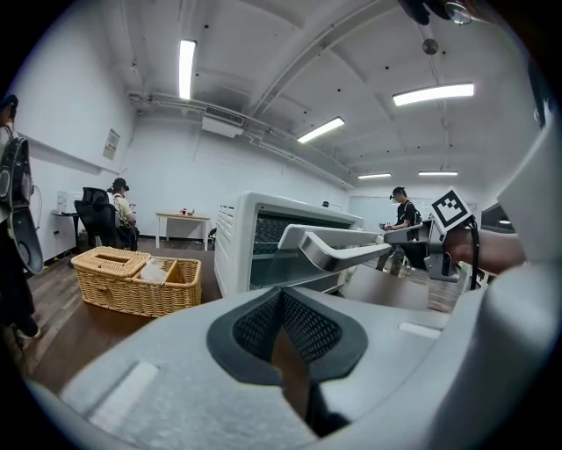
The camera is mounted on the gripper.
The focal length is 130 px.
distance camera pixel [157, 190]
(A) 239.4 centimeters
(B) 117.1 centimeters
A

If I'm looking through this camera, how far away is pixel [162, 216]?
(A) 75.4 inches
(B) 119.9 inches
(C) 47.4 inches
A

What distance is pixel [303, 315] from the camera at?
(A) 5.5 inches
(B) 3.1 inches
B

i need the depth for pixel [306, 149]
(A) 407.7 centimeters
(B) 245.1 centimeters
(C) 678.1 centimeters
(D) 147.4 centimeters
A

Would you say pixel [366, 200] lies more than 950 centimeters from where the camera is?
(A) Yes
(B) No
B

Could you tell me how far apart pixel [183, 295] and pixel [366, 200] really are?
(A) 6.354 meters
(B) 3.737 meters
A

